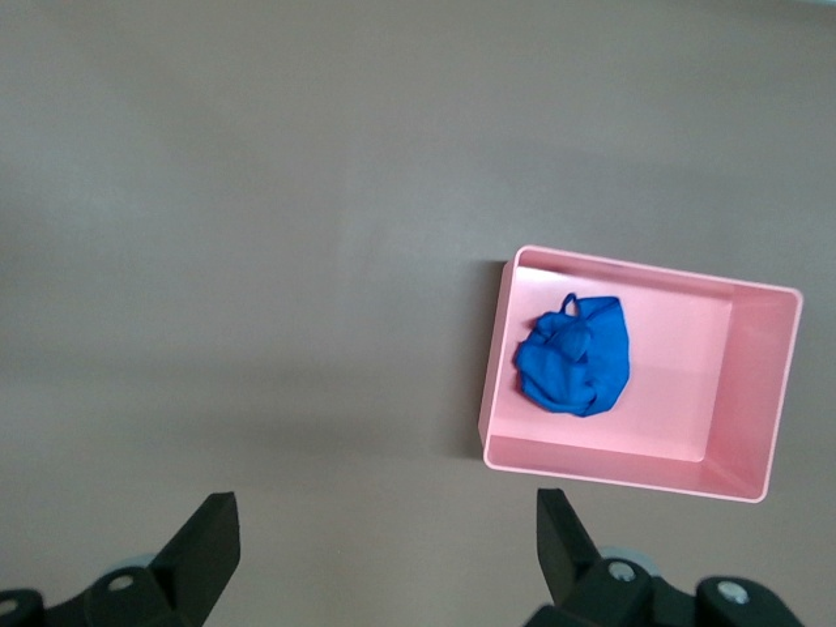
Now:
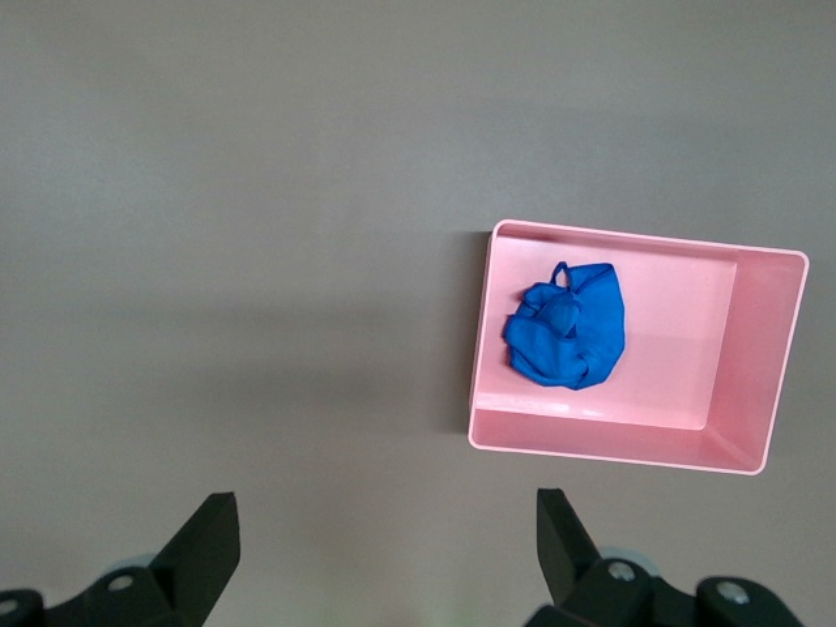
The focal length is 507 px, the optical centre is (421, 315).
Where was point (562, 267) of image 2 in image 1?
[571, 298]
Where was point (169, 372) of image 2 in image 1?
[179, 386]
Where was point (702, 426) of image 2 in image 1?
[701, 458]
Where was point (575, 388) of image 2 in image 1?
[582, 415]
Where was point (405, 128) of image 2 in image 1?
[429, 161]
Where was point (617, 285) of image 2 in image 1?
[622, 317]
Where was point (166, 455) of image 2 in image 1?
[168, 472]
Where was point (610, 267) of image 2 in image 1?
[616, 300]
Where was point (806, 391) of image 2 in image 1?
[797, 426]
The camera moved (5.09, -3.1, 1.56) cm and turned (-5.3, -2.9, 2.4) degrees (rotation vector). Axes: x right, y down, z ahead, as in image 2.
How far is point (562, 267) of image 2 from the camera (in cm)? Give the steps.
Match in image 1: (571, 298)
Lens distortion: small
Corrected for the turn = (571, 298) rotated by (5.3, 2.9, -2.4) degrees = (599, 243)
Parallax in x = 599 − 562 = 37 px
Pixels from centre = 599 − 421 = 178 px
Depth = (focal length × move right − pixels from centre × move ahead) ÷ parallax = (507 × 5.09 − 178 × 1.56) ÷ 37 = (2580.63 − 277.68) ÷ 37 = 2302.95 ÷ 37 = 62.2 cm
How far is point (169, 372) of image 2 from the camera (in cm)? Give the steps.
Match in image 1: (179, 386)
Lens distortion: small
Corrected for the turn = (179, 386) rotated by (5.3, 2.9, -2.4) degrees = (214, 347)
Parallax in x = 214 − 169 = 45 px
Pixels from centre = 214 − 421 = -207 px
Depth = (focal length × move right − pixels from centre × move ahead) ÷ parallax = (507 × 5.09 − (-207) × 1.56) ÷ 45 = (2580.63 − (-322.92)) ÷ 45 = 2903.55 ÷ 45 = 64.5 cm
